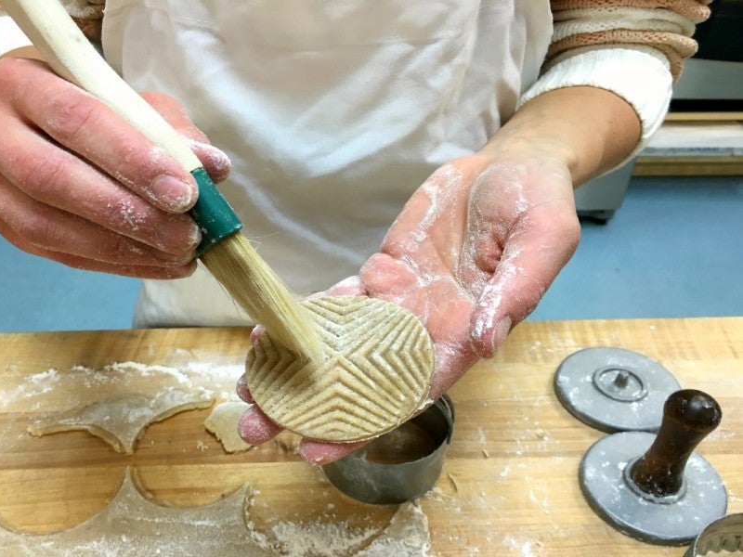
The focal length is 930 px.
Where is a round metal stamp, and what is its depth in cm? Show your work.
Pixel: (646, 506)
Edges: (581, 465), (721, 515)
Apparent span = √((721 − 581)² + (515 − 465)²) = 149 px
True span ≈ 7.8 cm
Distance = focal length × true span ÷ apparent span = 930 × 7.8 ÷ 149 = 48.7 cm
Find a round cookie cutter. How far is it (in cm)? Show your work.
Pixel: (397, 459)
Edges: (345, 493), (454, 420)
Apparent span = √((454 − 345)² + (493 − 420)²) = 131 px
True span ≈ 6.9 cm
Distance = focal length × true span ÷ apparent span = 930 × 6.9 ÷ 131 = 49.0 cm
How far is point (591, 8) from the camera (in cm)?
54.5
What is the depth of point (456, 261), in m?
0.518
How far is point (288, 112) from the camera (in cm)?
52.9
